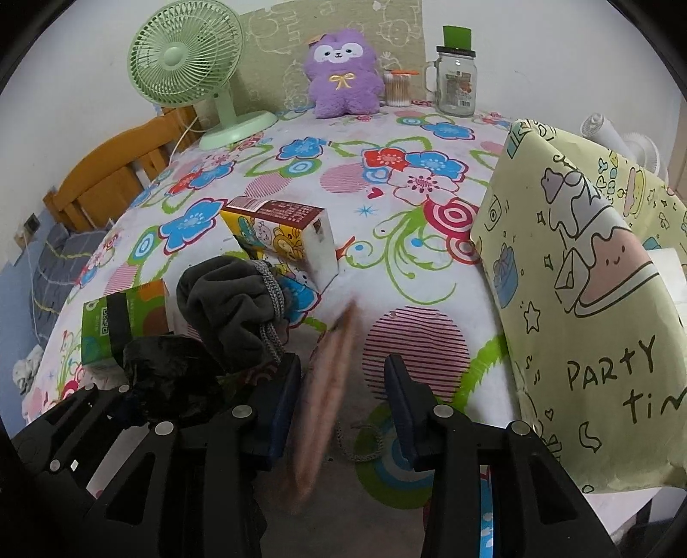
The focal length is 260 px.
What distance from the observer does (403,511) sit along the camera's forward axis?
85 millimetres

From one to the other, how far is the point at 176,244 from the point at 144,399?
188mm

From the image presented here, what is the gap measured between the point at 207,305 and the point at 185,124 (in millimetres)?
642

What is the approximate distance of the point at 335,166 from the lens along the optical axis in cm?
26.6

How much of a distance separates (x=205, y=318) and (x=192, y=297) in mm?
11

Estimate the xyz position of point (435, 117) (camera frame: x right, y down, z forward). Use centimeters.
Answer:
(16.4, -30.8, 36.5)

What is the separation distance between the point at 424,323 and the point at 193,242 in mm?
213

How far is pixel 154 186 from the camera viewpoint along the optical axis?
0.357 m

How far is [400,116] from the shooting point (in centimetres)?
37.1

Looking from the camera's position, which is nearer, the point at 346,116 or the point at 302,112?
the point at 346,116

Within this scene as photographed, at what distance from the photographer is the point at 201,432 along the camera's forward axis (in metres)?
0.065

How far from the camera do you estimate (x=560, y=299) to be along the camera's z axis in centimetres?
7.0

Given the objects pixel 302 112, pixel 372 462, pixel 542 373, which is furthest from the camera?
pixel 302 112

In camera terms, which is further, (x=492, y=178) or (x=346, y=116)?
(x=346, y=116)

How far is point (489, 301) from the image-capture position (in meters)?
0.144

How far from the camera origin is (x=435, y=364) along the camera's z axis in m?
0.127

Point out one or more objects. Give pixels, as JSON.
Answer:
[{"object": "pink packet", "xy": [329, 395]}]

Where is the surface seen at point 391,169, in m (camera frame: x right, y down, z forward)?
(0.052, -0.128, 0.247)
